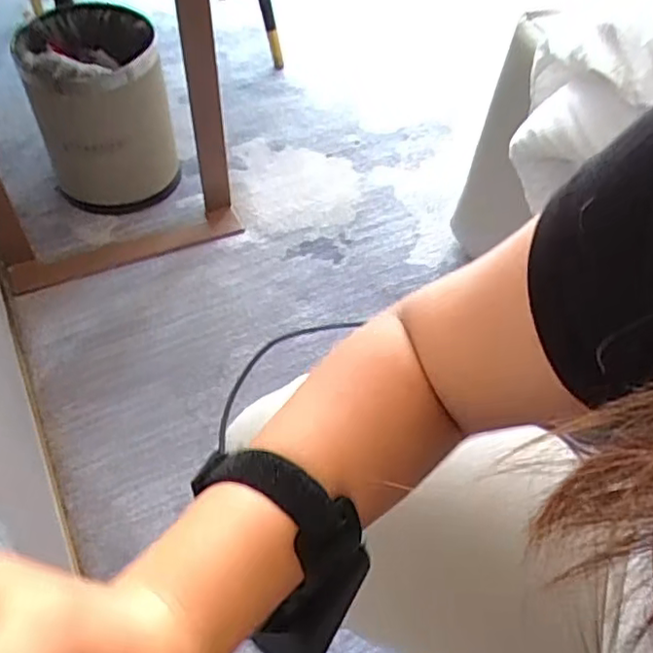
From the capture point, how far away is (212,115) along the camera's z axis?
1030mm

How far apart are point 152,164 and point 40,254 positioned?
0.850 ft

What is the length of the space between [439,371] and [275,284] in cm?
82.4

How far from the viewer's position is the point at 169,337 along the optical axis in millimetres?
1021

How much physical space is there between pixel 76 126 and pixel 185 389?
50.4 cm

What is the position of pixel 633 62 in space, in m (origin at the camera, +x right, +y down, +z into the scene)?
(0.239, -0.204, 0.530)

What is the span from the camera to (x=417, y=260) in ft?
3.91

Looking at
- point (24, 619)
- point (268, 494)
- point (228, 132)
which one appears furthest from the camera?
point (228, 132)

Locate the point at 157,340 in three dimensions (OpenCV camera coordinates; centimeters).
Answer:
(-26.6, 2.2, 101.4)

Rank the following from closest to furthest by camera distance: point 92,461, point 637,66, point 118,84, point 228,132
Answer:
point 637,66 → point 92,461 → point 118,84 → point 228,132

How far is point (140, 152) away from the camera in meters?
1.18

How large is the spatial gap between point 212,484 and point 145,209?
1.04m

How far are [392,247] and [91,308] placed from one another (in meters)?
0.54

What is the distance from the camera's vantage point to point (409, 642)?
17.81 inches

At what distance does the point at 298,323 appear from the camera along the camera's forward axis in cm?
106.7

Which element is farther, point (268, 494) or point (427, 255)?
point (427, 255)

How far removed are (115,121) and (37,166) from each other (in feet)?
1.35

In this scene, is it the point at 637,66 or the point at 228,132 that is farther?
the point at 228,132

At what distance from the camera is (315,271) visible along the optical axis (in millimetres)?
1142

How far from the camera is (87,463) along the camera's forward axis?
86.3cm

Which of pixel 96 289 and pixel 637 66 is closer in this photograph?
pixel 637 66

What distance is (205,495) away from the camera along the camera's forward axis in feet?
0.89

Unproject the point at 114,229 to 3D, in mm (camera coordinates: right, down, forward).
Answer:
(-383, -173, 1181)
